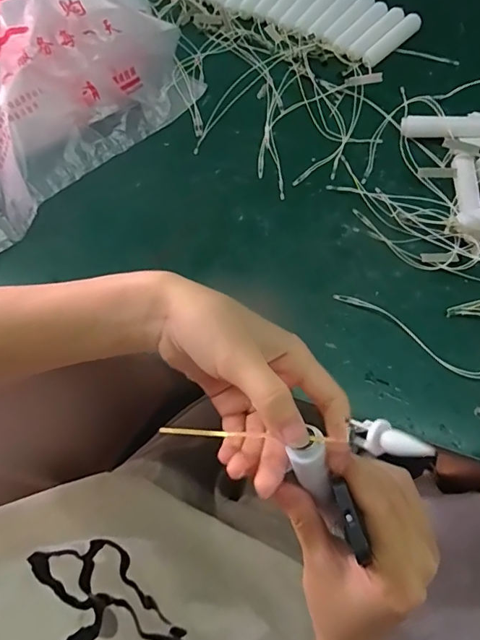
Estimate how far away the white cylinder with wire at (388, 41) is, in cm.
50.3
